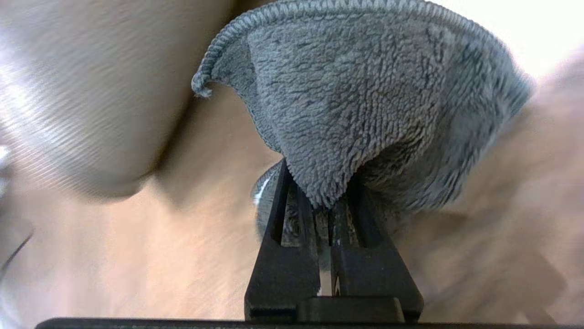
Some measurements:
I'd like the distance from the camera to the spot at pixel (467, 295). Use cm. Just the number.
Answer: 16.3
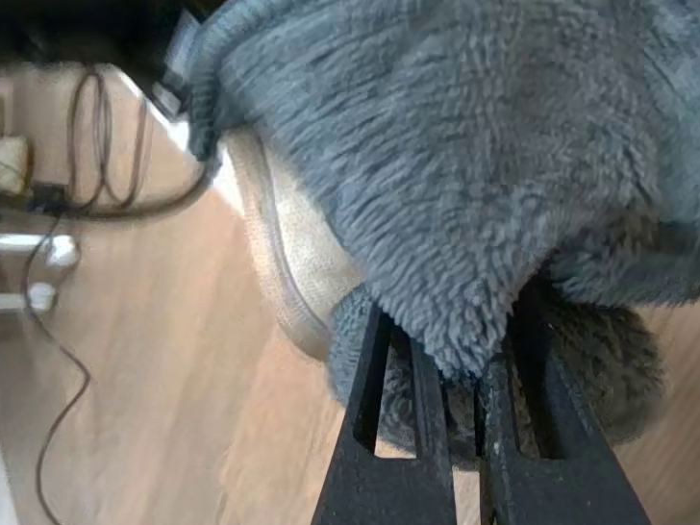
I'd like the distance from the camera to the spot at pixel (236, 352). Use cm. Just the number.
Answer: 69.5
